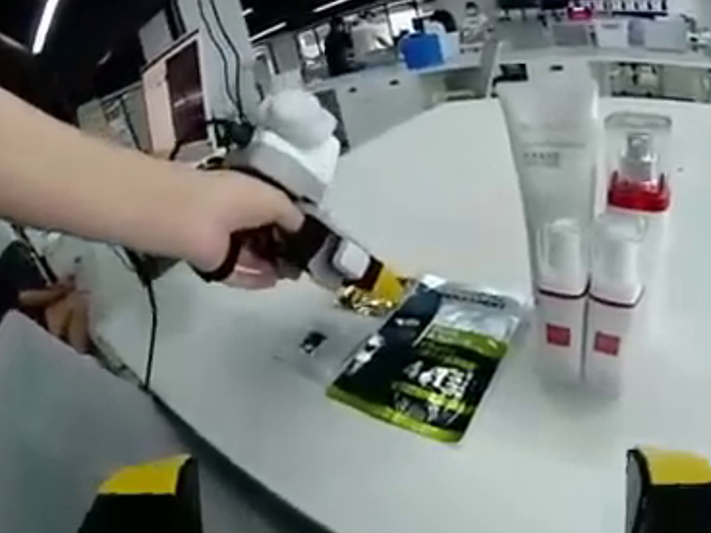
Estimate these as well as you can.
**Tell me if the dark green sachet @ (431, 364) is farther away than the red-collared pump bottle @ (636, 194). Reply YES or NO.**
YES

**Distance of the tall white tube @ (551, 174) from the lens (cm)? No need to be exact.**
22 cm from the camera.

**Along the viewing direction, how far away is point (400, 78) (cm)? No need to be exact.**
That's 267 cm.

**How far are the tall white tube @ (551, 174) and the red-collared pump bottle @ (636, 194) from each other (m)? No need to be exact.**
It's about 0.05 m.

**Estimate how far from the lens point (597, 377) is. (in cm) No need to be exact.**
Around 21 cm.

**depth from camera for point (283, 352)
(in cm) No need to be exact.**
Around 37 cm.

